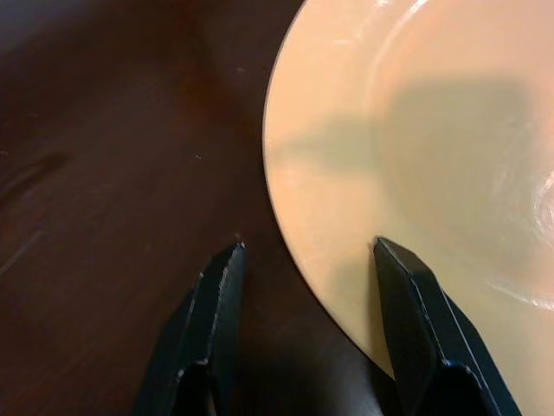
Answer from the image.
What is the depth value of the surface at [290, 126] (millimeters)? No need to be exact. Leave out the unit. 114
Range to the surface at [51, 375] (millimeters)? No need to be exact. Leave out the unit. 109
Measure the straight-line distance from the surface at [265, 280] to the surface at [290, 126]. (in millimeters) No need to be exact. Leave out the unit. 50
